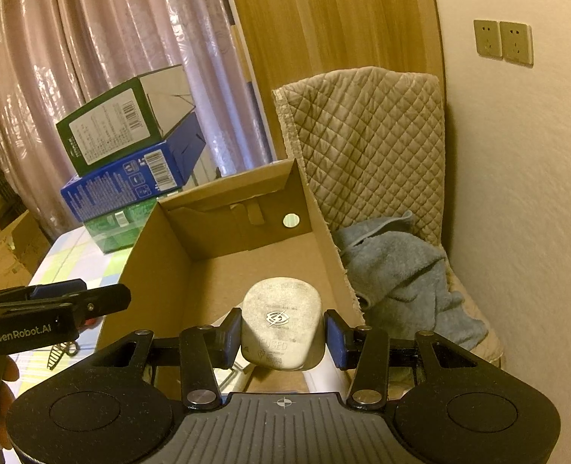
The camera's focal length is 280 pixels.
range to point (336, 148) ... 24.6 in
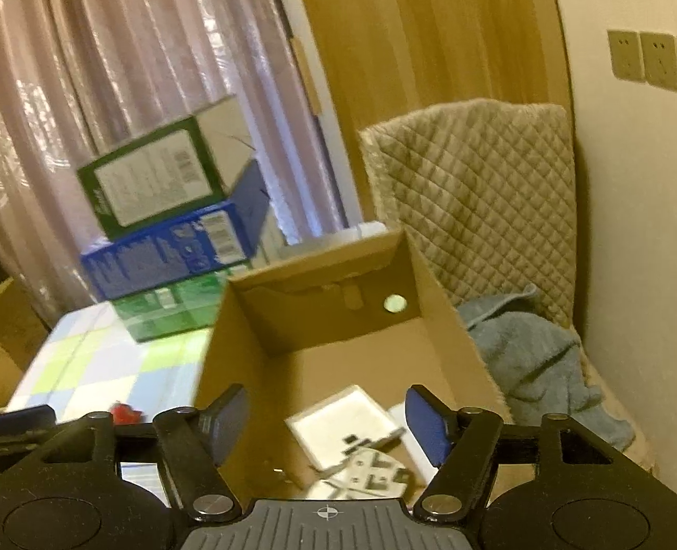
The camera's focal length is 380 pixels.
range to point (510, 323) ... 26.1 in
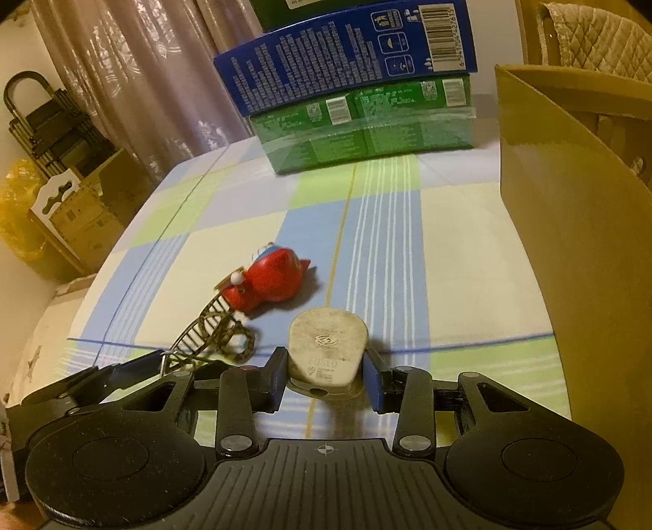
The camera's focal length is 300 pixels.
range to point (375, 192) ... 12.2 in
